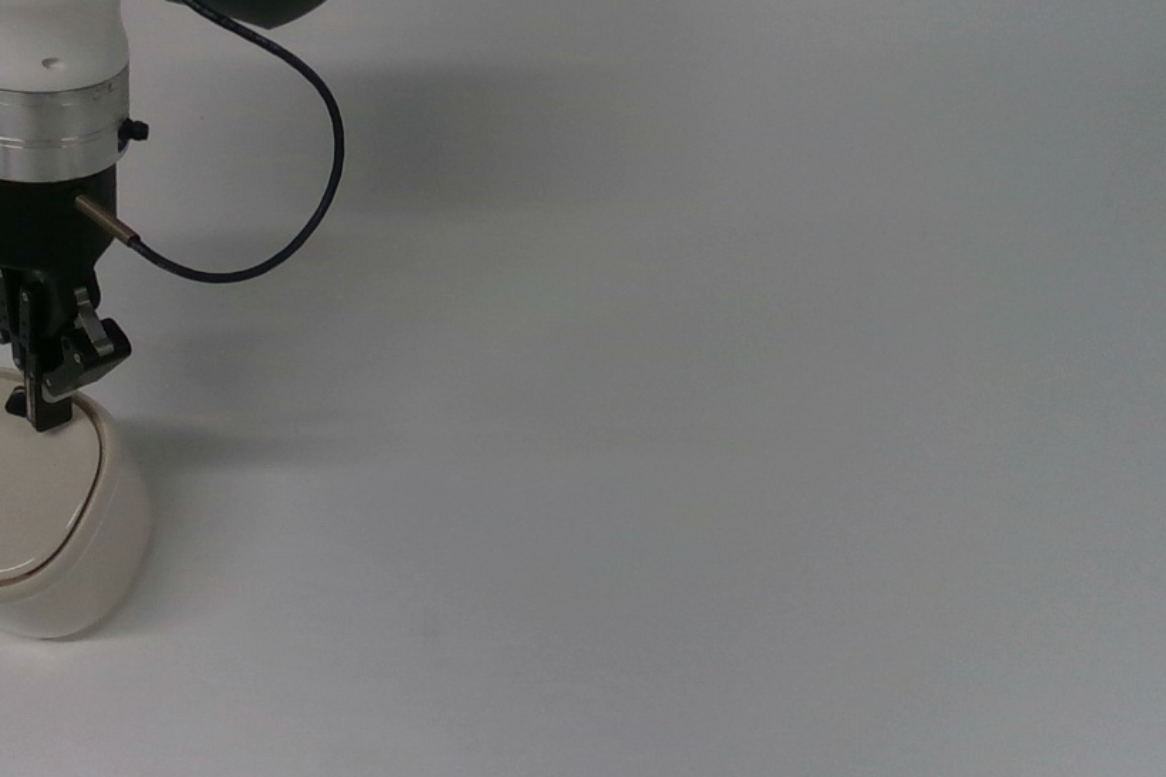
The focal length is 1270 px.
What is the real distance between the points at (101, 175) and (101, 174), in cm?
0.1
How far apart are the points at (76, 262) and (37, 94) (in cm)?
10.0
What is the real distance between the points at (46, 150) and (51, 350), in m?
0.141
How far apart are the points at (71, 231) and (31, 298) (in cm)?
5.2
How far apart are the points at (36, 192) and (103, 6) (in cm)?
10.0
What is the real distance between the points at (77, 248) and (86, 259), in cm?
1.0
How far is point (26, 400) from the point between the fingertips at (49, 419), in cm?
2.0
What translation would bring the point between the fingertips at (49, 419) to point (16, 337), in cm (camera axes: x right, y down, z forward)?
-0.3, -4.7, -4.3
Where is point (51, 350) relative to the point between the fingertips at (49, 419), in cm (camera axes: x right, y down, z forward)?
1.9, -4.0, -5.0
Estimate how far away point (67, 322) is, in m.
0.646
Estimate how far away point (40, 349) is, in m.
0.672
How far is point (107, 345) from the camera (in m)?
0.647
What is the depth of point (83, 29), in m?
0.558
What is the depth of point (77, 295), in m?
0.644
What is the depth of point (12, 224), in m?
0.606
